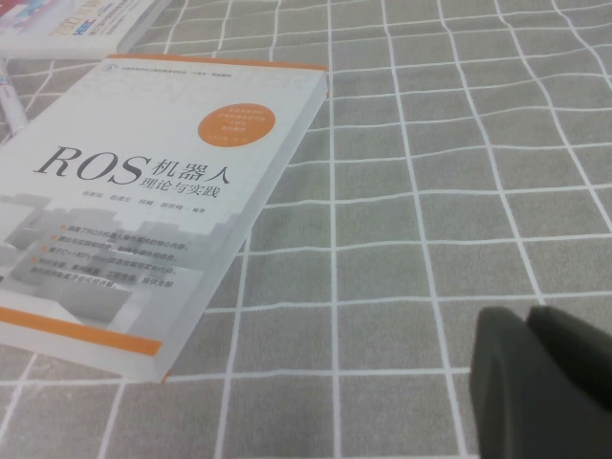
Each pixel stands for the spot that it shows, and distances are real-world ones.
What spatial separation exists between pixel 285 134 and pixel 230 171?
45mm

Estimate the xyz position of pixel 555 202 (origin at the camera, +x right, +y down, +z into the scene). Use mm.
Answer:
(128, -17, 292)

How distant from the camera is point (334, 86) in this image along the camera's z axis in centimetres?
40.4

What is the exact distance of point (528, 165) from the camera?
313 mm

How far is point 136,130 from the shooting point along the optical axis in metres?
0.352

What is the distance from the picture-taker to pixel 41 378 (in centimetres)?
25.3

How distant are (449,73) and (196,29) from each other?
225 mm

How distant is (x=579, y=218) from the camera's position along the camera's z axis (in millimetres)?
281

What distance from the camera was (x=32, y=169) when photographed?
32.9 cm

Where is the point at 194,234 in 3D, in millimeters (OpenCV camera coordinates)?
(-50, -1, 277)

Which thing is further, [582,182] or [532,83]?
[532,83]

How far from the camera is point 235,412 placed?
22.9cm

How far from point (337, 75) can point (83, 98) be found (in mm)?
174

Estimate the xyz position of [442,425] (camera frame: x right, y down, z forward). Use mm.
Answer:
(53, 70, 214)

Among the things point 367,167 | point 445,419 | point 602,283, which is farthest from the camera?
point 367,167

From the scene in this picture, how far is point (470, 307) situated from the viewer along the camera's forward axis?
25.2 centimetres

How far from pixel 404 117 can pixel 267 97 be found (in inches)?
3.46

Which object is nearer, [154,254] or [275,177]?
[154,254]

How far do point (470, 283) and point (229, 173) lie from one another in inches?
5.41

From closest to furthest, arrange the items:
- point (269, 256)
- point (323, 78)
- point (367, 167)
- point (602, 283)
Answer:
point (602, 283) → point (269, 256) → point (367, 167) → point (323, 78)

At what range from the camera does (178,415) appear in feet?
0.757

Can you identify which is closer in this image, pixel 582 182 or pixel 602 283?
pixel 602 283

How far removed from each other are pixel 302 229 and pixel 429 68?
6.83 inches
